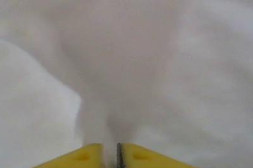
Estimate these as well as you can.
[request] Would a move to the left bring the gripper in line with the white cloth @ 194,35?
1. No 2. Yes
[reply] 1
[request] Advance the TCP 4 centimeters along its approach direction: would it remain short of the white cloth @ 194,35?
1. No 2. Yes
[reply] 2
